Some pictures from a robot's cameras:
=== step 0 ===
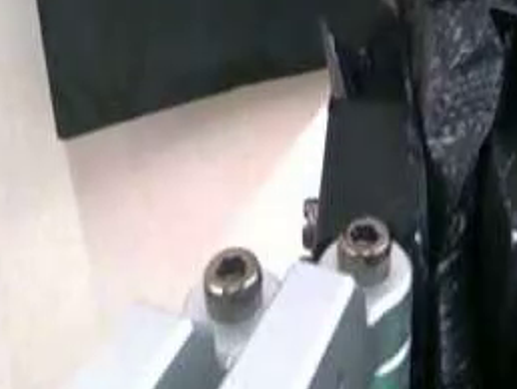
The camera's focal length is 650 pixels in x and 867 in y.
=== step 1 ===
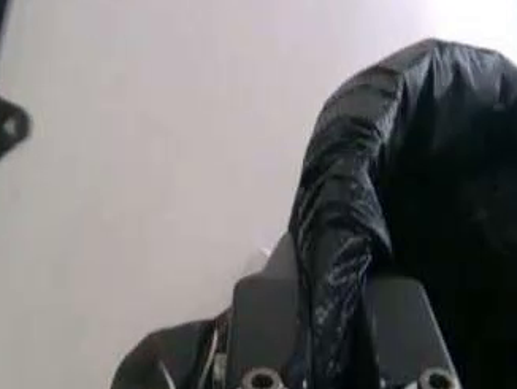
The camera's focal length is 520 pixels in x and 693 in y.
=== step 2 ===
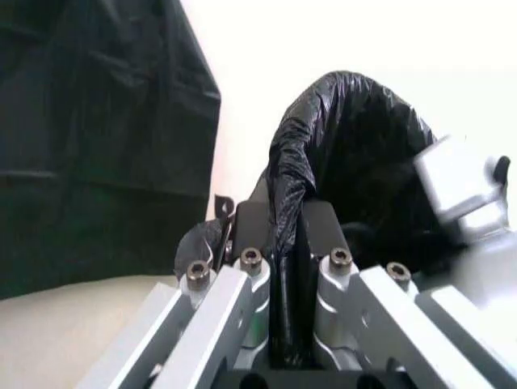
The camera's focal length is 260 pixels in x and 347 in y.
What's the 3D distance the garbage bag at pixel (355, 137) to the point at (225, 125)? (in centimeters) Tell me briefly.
32.2 cm
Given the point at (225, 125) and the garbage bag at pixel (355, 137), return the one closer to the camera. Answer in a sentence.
The garbage bag at pixel (355, 137) sits closer.
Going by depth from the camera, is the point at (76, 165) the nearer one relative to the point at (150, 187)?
yes
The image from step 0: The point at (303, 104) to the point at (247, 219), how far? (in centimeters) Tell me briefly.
Just about 7.5 cm.
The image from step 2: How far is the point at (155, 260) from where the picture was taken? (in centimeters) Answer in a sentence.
It's 42.2 cm away.
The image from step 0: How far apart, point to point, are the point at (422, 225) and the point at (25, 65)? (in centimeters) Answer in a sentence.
It's about 34.7 cm.
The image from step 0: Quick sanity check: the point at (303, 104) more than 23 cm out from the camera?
yes
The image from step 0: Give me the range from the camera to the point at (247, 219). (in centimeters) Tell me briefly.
Roughly 48.4 cm from the viewpoint.
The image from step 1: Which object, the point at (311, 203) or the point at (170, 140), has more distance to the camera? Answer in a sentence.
The point at (170, 140) is deeper.
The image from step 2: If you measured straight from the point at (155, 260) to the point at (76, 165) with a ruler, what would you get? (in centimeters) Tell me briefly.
Around 15.8 cm.
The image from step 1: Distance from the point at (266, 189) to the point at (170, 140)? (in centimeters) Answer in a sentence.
I'd say 35.9 cm.
